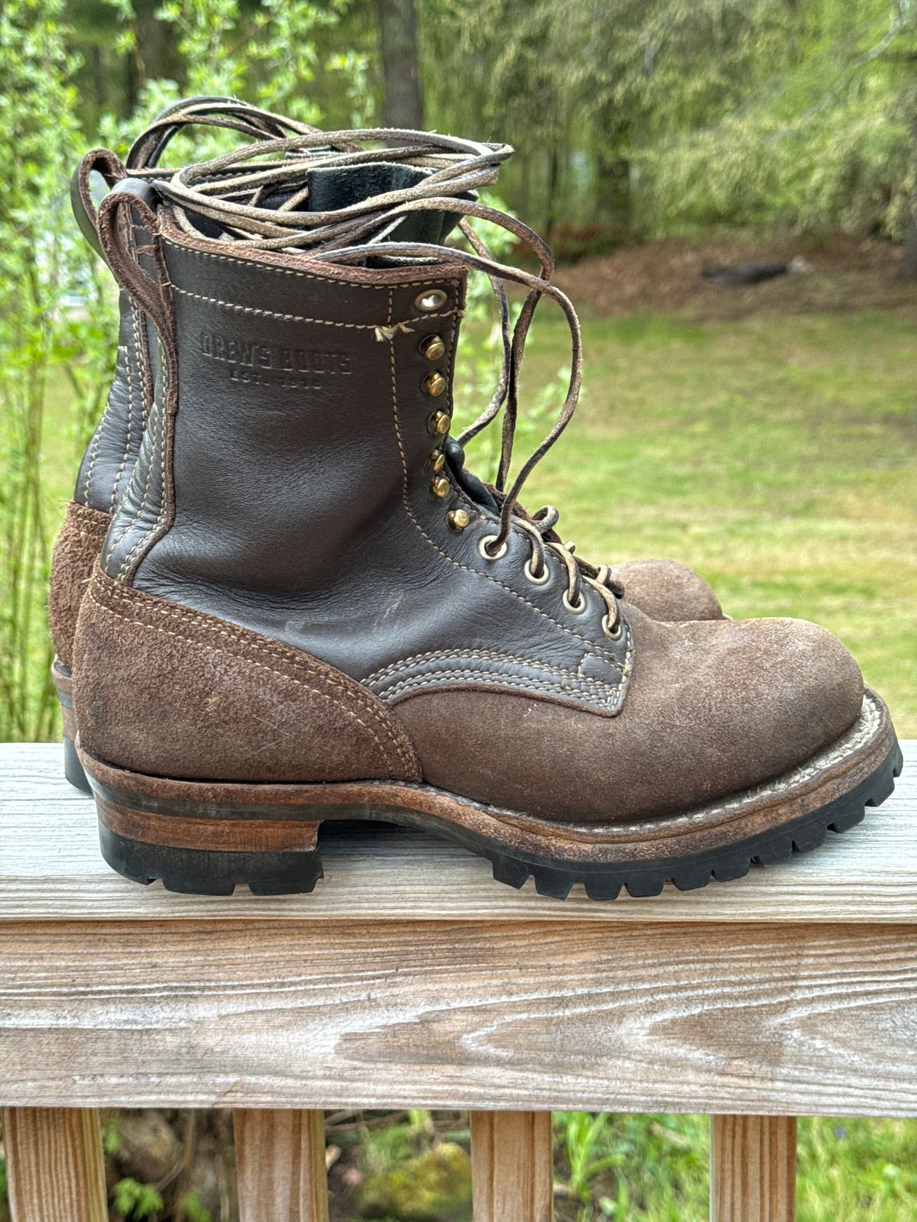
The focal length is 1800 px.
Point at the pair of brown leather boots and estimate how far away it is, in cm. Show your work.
Pixel: (387, 562)
Opposite edges: (75, 183), (686, 886)
Size in the image = √((686 − 75)² + (886 − 183)²) = 931 px
Physical size ≈ 35.6 cm
Distance from the camera = focal length × physical size ÷ size in the image = 1800 × 35.6 ÷ 931 = 68.8 cm
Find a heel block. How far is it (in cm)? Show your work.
Pixel: (202, 840)
Opposite edges: (97, 810), (319, 867)
Size in the image = √((319 − 97)² + (867 − 810)²) = 229 px
Physical size ≈ 8.9 cm
Distance from the camera = focal length × physical size ÷ size in the image = 1800 × 8.9 ÷ 229 = 70.0 cm
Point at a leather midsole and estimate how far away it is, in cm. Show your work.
Pixel: (489, 822)
Opposite edges: (104, 816), (880, 767)
Size in the image = √((880 − 104)² + (816 − 767)²) = 778 px
Physical size ≈ 29.9 cm
Distance from the camera = focal length × physical size ÷ size in the image = 1800 × 29.9 ÷ 778 = 69.2 cm
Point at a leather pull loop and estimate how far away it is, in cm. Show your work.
Pixel: (127, 258)
Opposite edges: (113, 191), (169, 346)
Size in the image = √((169 − 113)² + (346 − 191)²) = 165 px
Physical size ≈ 6.1 cm
Distance from the camera = focal length × physical size ÷ size in the image = 1800 × 6.1 ÷ 165 = 66.5 cm
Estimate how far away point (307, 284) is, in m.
0.635
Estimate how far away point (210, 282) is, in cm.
64.3
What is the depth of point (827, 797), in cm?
69.9
